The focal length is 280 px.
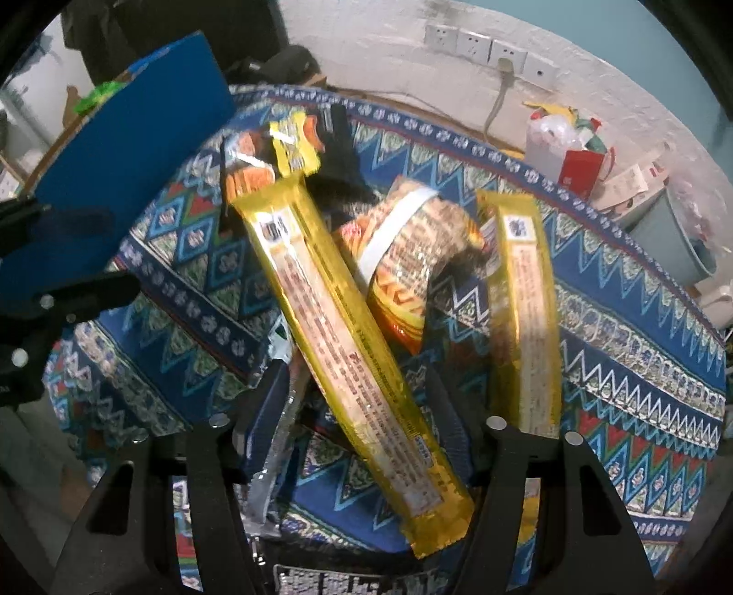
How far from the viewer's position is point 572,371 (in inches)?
5.43

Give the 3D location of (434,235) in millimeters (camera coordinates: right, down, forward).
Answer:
(36, -27, 123)

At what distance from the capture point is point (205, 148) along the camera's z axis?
8.07 inches

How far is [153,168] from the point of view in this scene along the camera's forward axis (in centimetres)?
19.2

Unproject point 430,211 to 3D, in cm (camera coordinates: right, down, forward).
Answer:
(3.6, -4.0, 12.7)

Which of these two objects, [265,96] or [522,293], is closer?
[522,293]

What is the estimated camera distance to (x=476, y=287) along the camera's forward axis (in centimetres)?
16.3

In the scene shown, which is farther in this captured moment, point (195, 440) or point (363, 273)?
point (363, 273)

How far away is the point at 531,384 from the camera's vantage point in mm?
112

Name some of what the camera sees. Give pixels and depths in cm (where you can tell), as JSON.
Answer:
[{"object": "silver foil packet", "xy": [275, 440]}, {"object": "long gold packet", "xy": [344, 321], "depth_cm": 11.0}, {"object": "white band", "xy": [396, 229]}]

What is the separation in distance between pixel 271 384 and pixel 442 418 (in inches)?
2.42

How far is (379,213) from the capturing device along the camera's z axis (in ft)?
0.44

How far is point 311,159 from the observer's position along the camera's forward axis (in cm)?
16.1

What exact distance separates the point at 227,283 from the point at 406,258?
0.12 m

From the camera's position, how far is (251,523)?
4.35 inches

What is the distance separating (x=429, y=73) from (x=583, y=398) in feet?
2.65

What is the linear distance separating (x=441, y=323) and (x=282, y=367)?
0.10 m

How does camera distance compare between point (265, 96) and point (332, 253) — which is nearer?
point (332, 253)
